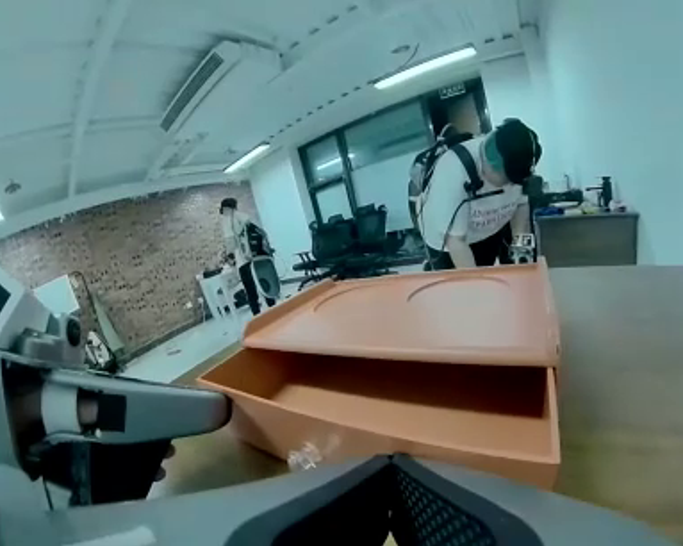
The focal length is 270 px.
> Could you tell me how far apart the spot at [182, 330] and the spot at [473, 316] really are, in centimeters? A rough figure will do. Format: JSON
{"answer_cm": 547}
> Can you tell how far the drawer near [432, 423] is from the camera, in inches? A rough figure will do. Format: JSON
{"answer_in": 6}
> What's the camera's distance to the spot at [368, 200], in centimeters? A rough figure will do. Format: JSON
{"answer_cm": 474}
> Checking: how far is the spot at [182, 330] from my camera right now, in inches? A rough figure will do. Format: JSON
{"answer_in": 183}
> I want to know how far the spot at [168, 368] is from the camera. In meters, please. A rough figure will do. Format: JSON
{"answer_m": 3.05}
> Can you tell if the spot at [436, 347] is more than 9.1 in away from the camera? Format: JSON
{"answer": false}
